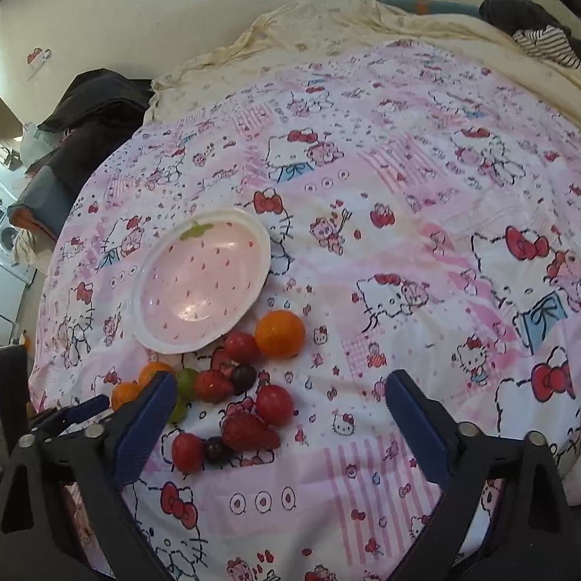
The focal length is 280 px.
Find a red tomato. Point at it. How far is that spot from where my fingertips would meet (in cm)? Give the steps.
Where the fingertips would meet: at (283, 373), depth ≈ 12.9 cm
Red tomato: at (241, 346), depth ≈ 24.2 cm
Ahead = object depth − fingertip depth = 24.2 − 12.9 = 11.3 cm
Right of the fingertips ≈ -3.6 cm
Down from the fingertips ≈ 0.7 cm
Straight-line distance = √(ahead² + right² + down²) = √(11.3² + (-3.6)² + 0.7²) = 11.9 cm
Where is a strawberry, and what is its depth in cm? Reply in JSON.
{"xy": [246, 432], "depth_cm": 18.9}
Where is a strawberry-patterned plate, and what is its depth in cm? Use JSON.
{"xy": [204, 273], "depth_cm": 33.7}
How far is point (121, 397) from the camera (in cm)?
23.6
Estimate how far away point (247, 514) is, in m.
0.16
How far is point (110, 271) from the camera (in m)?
0.38
